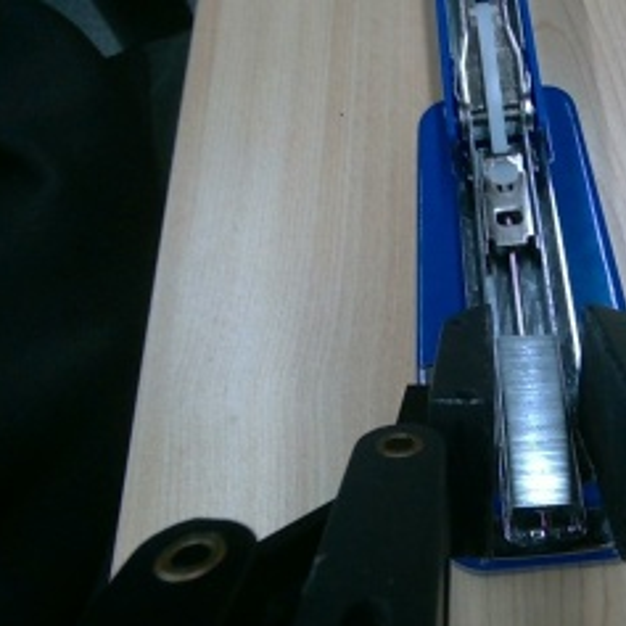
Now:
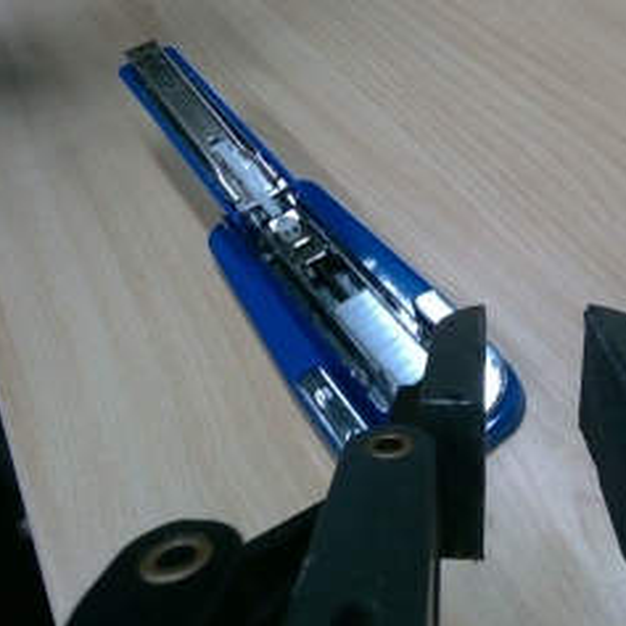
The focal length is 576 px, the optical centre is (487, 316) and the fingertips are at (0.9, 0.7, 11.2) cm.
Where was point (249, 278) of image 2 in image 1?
[438, 195]
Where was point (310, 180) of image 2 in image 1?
[565, 89]
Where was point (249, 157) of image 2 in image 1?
[508, 42]
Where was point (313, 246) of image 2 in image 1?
[518, 221]
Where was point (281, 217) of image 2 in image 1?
[501, 159]
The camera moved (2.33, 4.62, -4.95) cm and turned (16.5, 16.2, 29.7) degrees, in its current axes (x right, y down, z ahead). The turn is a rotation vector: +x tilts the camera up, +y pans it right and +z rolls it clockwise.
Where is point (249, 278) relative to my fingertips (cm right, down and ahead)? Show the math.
In image 1: (438, 195)
Lens distortion: small
Corrected for the turn = (438, 195) rotated by (-16.5, -16.2, -29.7) degrees = (258, 440)
Disparity in y = 440 − 278 = 162 px
Pixels from centre = 440 − 316 = 124 px
Depth = (focal length × move down − pixels from centre × move ahead) / disparity = (576 × 4.62 − 124 × (-4.95)) / 162 = (2661.12 − (-613.8)) / 162 = 3274.92 / 162 = 20.2 cm
Right of the camera = (x − centre x) × depth / focal length = (249 − 487) × 20.2 / 576 = -8.3 cm
Down from the camera = (y − centre y) × depth / focal length = (278 − 316) × 20.2 / 576 = -1.3 cm
From the fingertips = (right, down, depth) − fingertips = (-8.3, -1.3, 20.2) − (0.9, 0.7, 11.2) = (-9.2, -2.0, 9.0) cm
If I closed now, would that point be between the fingertips? no
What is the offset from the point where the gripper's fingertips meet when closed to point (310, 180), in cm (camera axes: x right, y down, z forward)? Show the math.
In image 1: (565, 89)
Lens distortion: small
Corrected for the turn = (565, 89) rotated by (-16.5, -16.2, -29.7) degrees = (331, 289)
Disparity in y = 289 − 180 = 109 px
Pixels from centre = 289 − 316 = -27 px
Depth = (focal length × move down − pixels from centre × move ahead) / disparity = (576 × 4.62 − (-27) × (-4.95)) / 109 = (2661.12 − 133.65) / 109 = 2527.47 / 109 = 23.2 cm
Right of the camera = (x − centre x) × depth / focal length = (310 − 487) × 23.2 / 576 = -7.1 cm
Down from the camera = (y − centre y) × depth / focal length = (180 − 316) × 23.2 / 576 = -5.5 cm
From the fingertips = (right, down, depth) − fingertips = (-7.1, -5.5, 23.2) − (0.9, 0.7, 11.2) = (-8.0, -6.2, 12.0) cm
If I closed now, would that point be between the fingertips? no
